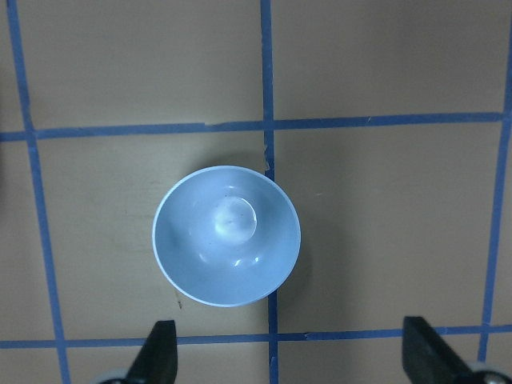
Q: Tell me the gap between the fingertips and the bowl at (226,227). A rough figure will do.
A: 10 in
